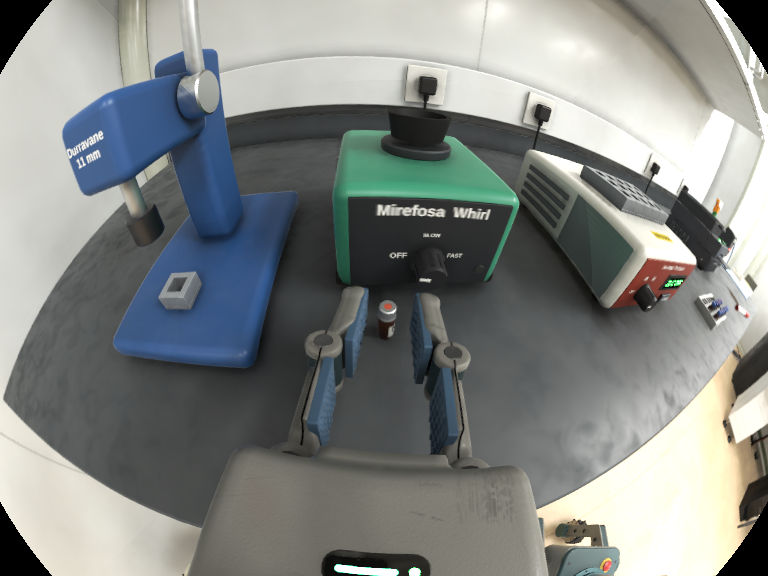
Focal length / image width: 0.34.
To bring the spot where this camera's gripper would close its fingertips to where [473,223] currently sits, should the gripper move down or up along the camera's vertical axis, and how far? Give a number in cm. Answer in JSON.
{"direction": "up", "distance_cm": 6.2}

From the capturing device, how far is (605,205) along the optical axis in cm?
19.7

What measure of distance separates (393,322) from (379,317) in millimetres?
11

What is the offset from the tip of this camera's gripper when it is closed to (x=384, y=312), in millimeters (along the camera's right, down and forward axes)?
(-2, -4, 28)

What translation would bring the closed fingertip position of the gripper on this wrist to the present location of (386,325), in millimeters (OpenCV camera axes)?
(-1, 6, 37)

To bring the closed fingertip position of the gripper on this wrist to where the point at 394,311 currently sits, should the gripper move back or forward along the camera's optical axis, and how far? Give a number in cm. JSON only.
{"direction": "forward", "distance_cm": 2.9}

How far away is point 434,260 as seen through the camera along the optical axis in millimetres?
171

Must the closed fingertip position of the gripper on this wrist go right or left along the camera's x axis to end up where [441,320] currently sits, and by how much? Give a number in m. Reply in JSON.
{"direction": "right", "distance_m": 0.025}

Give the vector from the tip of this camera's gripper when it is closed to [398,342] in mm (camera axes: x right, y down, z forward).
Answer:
(8, 20, 50)

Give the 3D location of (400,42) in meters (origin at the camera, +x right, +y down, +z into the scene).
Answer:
(0.035, -0.521, 0.390)

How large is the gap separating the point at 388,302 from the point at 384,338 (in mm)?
30

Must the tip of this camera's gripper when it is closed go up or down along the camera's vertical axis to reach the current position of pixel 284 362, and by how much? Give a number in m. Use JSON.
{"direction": "down", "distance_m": 0.032}

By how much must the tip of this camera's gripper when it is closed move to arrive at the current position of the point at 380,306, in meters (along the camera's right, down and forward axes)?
(-0.005, -0.007, 0.031)

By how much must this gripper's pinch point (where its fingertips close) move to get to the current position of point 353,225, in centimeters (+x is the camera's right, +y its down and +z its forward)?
(-2.2, -5.8, 2.7)

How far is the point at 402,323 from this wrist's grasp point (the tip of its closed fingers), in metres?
0.06

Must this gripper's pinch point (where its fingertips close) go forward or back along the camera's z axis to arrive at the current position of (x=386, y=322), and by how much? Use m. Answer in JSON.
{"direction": "forward", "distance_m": 0.035}

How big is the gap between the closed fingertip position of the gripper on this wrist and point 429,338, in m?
0.03

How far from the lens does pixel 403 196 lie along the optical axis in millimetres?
152

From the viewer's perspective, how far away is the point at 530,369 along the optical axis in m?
0.17
